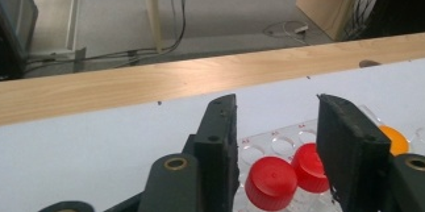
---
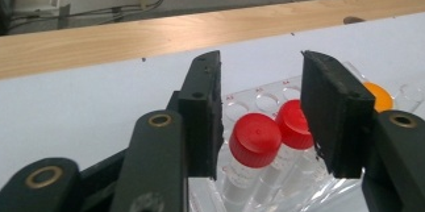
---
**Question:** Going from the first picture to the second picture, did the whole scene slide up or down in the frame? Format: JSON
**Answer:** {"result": "up"}

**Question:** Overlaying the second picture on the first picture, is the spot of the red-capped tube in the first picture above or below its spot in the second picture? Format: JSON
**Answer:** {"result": "below"}

